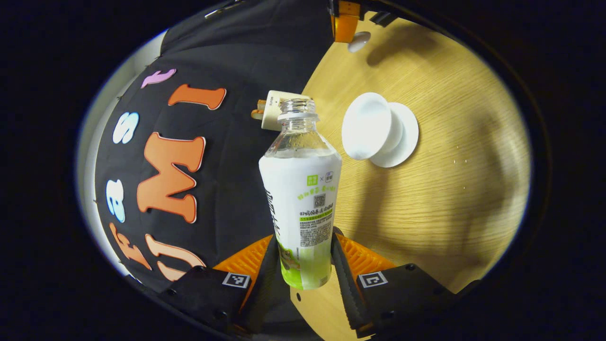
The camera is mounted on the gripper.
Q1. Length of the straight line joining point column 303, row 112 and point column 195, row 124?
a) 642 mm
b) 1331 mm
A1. a

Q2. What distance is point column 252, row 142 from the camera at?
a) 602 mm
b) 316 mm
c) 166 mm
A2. a

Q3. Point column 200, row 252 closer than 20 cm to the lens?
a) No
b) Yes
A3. a

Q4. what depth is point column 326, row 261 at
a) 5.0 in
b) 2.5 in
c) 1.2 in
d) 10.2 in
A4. a

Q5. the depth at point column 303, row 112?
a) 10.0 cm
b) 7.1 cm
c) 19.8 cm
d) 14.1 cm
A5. a

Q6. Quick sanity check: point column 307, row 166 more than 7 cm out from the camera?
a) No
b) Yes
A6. b

